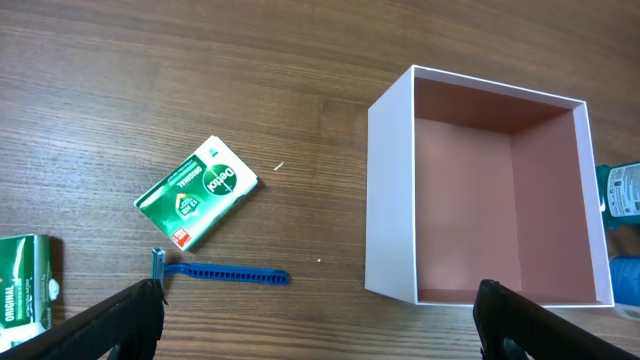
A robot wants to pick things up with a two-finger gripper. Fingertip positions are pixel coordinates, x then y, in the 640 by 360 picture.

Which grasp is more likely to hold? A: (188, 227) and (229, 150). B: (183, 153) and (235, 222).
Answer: B

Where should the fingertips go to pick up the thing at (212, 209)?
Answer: [[171, 164], [233, 225]]

